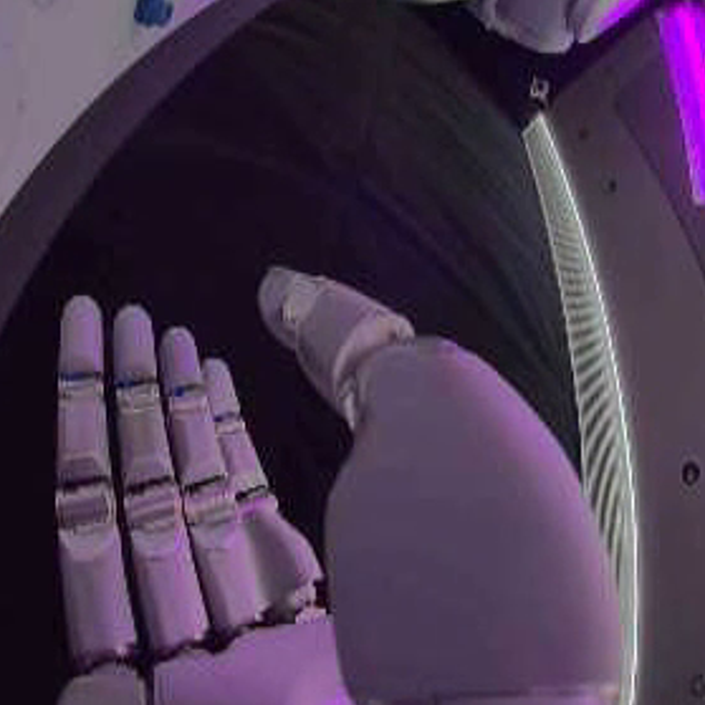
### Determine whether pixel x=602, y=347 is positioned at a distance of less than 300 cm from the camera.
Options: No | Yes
Yes

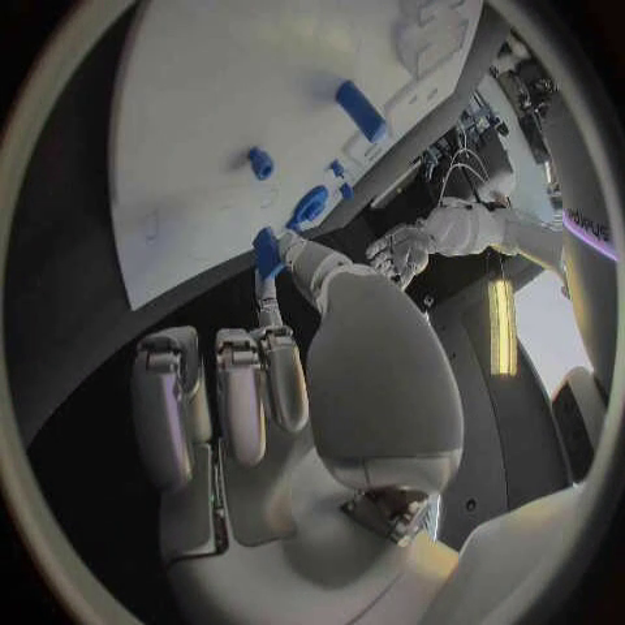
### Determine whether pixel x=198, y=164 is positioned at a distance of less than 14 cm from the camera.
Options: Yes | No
Yes

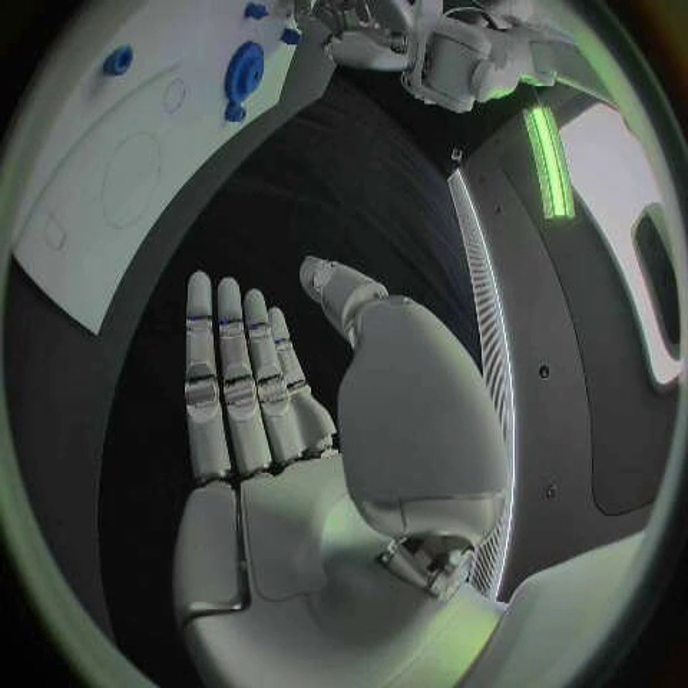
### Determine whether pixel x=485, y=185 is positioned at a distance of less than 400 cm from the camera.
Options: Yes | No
Yes

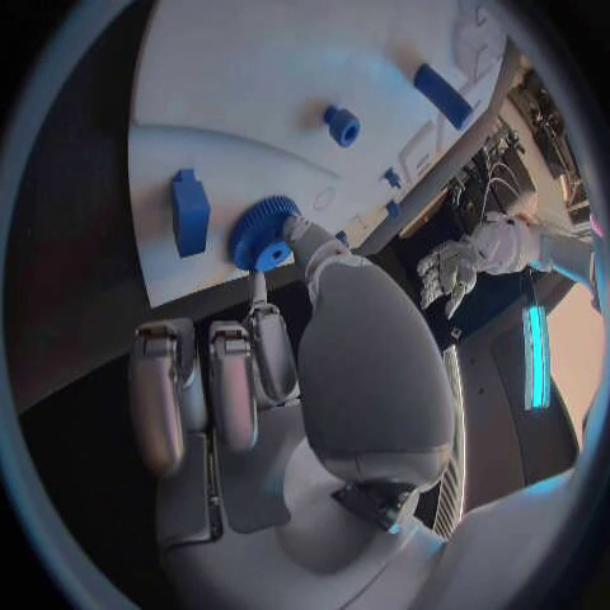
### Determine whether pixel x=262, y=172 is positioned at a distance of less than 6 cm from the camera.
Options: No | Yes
No

